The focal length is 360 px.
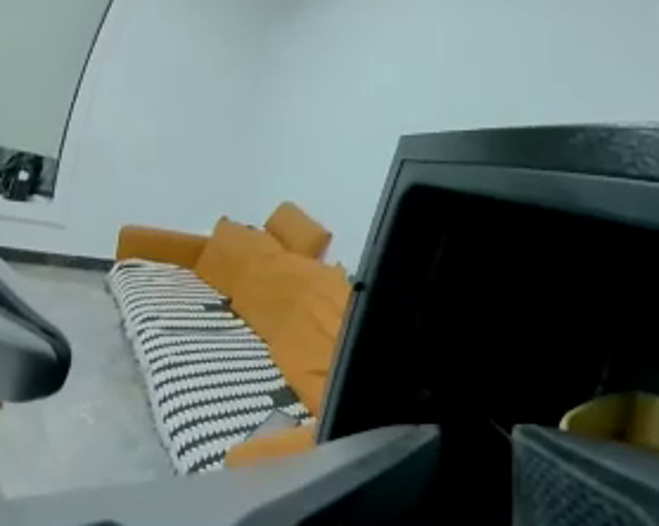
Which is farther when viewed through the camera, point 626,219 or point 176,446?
point 176,446

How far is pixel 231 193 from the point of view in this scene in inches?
92.44

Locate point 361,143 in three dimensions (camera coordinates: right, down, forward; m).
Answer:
(0.115, -0.492, 1.443)

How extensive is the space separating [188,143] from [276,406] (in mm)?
2190

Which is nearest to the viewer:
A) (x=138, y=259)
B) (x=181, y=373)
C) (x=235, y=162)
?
(x=181, y=373)

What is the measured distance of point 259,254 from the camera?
163.5 centimetres

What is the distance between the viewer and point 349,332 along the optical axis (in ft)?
0.839

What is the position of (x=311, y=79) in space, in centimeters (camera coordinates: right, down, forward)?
(-13.9, -96.8, 183.6)

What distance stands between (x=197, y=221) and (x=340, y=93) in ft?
4.687

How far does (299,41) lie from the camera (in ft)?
6.775

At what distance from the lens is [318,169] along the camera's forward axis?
1645 millimetres

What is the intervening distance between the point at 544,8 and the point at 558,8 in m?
0.052

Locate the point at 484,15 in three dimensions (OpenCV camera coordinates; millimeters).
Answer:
(487, -894, 1018)

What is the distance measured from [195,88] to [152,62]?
0.347 metres

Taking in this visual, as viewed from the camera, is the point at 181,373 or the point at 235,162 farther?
the point at 235,162

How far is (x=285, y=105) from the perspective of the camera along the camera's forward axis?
200.2 cm

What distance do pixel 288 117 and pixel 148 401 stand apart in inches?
59.94

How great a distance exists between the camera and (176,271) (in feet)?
6.225

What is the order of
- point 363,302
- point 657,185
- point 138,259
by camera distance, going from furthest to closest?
1. point 138,259
2. point 363,302
3. point 657,185

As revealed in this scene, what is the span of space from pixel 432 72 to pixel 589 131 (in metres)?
1.310

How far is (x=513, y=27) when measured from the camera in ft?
3.015

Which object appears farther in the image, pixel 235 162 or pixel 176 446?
pixel 235 162

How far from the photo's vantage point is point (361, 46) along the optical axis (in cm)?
154.9
